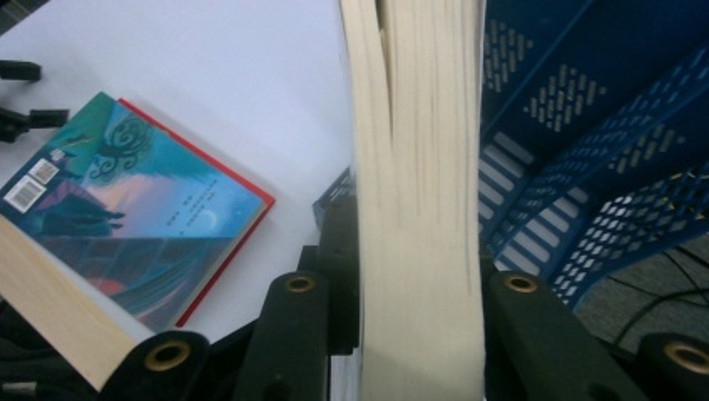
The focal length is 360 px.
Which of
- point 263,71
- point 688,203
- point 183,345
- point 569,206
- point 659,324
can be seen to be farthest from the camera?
point 659,324

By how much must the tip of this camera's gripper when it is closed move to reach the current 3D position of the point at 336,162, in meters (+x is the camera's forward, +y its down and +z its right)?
(0.344, -0.054, -0.030)

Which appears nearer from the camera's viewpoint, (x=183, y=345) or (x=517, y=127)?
(x=183, y=345)

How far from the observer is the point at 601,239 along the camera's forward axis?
1.240 ft

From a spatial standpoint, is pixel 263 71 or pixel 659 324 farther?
pixel 659 324

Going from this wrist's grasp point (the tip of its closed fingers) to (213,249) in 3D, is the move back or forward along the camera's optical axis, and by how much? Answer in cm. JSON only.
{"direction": "forward", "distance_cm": 26.4}

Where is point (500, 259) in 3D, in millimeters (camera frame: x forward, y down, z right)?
(428, 70, 173)

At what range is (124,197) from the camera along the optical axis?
1.276ft

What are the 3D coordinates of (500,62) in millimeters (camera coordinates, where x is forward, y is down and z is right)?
(400, -153, 162)

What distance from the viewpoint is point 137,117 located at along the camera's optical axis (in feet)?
1.360

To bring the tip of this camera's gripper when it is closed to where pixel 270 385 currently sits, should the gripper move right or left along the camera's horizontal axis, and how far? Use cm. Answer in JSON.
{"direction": "left", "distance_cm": 2.0}

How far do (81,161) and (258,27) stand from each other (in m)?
0.283

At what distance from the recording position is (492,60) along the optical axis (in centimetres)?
40.5

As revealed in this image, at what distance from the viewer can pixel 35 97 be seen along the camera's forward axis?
0.470 metres

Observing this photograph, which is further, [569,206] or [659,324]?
[659,324]

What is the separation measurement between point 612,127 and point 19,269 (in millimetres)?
642

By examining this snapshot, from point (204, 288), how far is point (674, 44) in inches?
18.98

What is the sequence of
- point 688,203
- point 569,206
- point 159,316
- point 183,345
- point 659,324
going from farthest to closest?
point 659,324 → point 569,206 → point 159,316 → point 688,203 → point 183,345

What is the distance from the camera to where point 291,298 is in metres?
0.068

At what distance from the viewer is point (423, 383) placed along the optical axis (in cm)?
6.9

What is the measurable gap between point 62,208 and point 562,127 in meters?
0.556

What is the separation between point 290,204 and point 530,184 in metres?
0.290

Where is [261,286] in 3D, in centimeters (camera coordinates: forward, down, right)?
(41.2, 9.7, -10.5)

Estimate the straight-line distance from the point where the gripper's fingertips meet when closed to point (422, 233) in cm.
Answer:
4.1

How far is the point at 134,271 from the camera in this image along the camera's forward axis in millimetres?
369

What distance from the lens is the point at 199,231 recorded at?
381 mm

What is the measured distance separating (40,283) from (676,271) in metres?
1.494
